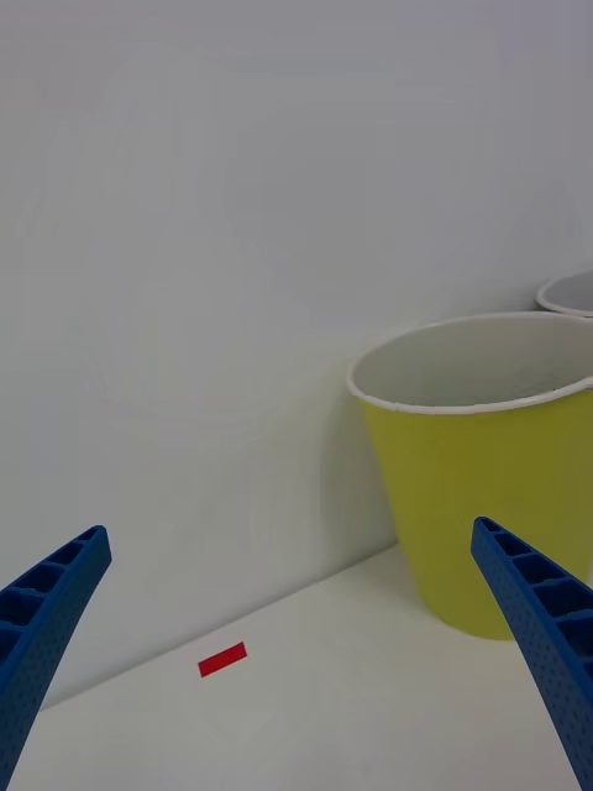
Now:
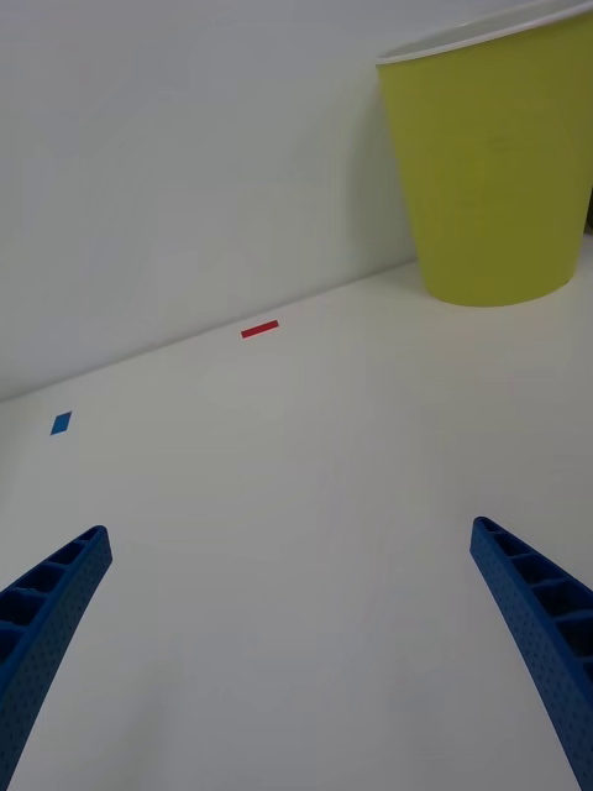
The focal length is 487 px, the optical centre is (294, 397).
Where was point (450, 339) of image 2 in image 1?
[470, 702]
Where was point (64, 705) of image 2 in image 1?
out of view
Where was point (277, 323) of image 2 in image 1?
[243, 649]
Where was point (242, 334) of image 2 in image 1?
[199, 667]
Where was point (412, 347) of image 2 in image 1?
[425, 719]
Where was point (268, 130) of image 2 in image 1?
[227, 439]
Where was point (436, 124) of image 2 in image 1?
[431, 470]
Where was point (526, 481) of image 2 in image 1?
out of view
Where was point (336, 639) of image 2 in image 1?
out of view
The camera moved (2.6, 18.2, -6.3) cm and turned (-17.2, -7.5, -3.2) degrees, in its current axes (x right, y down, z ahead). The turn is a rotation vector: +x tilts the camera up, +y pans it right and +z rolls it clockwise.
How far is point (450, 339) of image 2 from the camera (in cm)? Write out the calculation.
In image 1: (470, 702)
Lens distortion: small
With the camera's turn undone = (470, 702) rotated by (17.2, 7.5, 3.2) degrees = (505, 546)
Shift in y = 546 − 339 = 207 px
Pixels from centre = 546 − 397 = 149 px
Depth = (focal length × move down − pixels from centre × move ahead) ÷ shift = (487 × 18.2 − 149 × (-6.3)) ÷ 207 = (8863.4 − (-938.7)) ÷ 207 = 9802.1 ÷ 207 = 47.4 cm
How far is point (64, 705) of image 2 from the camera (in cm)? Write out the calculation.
In image 1: out of view, so can't triangulate
Depth ≈ 28.1 cm
